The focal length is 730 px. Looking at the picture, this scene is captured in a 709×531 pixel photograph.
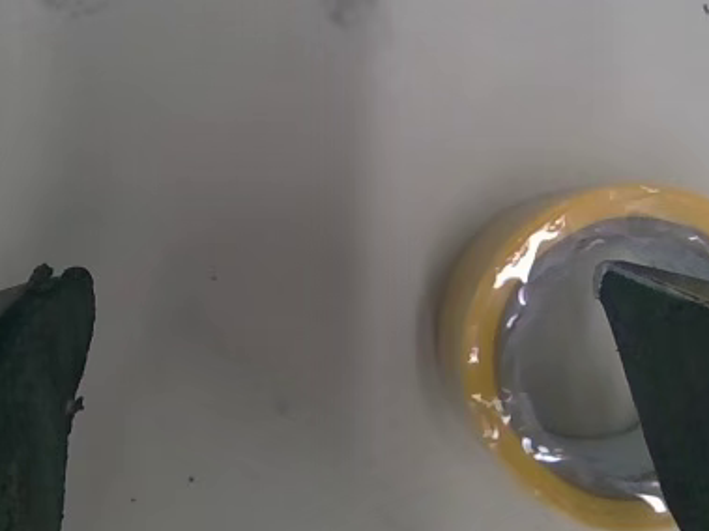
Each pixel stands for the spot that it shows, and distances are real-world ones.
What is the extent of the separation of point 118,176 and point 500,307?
5.9 cm

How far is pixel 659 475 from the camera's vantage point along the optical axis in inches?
3.58

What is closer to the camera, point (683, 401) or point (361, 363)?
point (683, 401)

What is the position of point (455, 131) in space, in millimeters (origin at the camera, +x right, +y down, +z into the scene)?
(15, -21, 115)

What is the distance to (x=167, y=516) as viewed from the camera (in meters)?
0.108

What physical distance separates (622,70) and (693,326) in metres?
0.051

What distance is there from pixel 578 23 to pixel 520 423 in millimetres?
62

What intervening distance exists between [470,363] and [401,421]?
0.016m

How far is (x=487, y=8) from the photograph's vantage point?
4.52 inches

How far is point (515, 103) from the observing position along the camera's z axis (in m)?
0.115

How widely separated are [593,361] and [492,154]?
3.5 cm

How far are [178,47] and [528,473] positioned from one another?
0.266 ft

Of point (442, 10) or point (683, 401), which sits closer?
point (683, 401)

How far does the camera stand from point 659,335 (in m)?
0.089

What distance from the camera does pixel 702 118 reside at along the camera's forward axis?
118 millimetres

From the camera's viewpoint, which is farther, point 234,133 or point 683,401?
point 234,133

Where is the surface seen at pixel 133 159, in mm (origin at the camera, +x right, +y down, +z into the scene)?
(-34, -16, 109)

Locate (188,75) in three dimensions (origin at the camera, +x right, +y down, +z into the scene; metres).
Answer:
(-0.026, -0.029, 0.110)

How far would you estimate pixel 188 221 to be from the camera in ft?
0.362

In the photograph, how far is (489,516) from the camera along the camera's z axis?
4.48 inches

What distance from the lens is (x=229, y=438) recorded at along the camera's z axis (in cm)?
11.1
